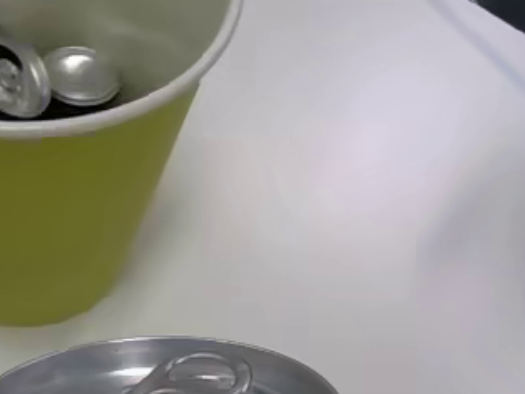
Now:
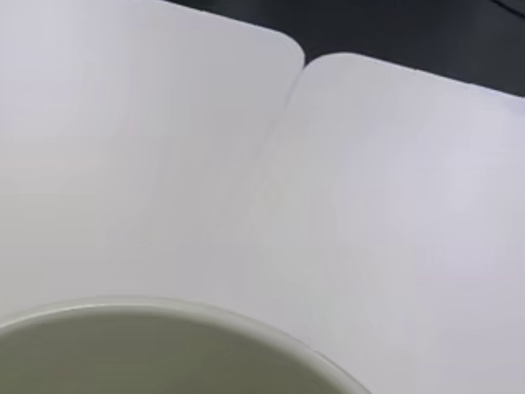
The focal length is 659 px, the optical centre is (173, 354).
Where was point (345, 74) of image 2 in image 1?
out of view
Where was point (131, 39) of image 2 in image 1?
out of view
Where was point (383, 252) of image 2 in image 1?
[263, 26]
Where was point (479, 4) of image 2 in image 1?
out of view
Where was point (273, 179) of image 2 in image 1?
out of view
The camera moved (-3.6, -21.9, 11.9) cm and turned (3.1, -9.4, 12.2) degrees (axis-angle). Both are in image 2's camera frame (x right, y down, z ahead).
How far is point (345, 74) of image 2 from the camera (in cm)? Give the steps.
Same point in image 1: out of view, so can't triangulate
Depth by eye: about 57.3 cm
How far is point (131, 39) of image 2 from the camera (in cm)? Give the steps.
Same point in image 1: out of view, so can't triangulate
Depth by eye: about 60.9 cm
